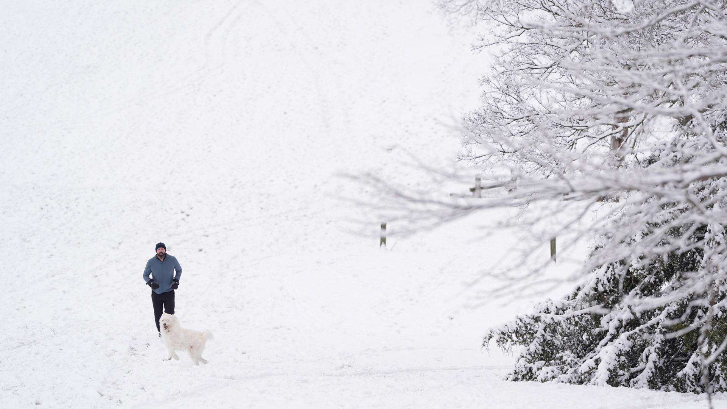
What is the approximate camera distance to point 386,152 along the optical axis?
41937 mm

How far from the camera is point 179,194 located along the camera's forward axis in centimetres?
3716

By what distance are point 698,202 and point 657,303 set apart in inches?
31.6

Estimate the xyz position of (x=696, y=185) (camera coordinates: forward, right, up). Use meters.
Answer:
(9.05, 2.78, 0.16)

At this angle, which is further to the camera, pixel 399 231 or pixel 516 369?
pixel 516 369

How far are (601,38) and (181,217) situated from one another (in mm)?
25099

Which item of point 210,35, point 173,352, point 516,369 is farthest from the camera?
point 210,35

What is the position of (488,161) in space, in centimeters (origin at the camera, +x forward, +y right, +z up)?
(1822, 210, 72)

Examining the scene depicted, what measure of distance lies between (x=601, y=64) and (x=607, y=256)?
2.49 m

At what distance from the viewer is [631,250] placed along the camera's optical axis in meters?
5.77

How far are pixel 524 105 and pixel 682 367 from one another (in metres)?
4.35

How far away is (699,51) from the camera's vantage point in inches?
238

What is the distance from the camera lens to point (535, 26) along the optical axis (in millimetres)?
8328

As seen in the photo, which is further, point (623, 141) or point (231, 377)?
point (231, 377)

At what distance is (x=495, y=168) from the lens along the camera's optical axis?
37.5 metres

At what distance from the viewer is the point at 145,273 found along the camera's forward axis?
60.6 feet

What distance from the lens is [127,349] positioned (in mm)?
18312

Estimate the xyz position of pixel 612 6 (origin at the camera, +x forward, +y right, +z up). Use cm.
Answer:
(1154, 266, 211)

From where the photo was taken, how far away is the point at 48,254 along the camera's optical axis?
29.9 m

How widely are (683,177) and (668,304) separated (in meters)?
6.37

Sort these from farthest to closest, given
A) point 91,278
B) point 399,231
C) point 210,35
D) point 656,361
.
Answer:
point 210,35
point 91,278
point 656,361
point 399,231

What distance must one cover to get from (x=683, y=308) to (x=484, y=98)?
6.35 meters

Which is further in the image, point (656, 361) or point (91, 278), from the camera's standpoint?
point (91, 278)
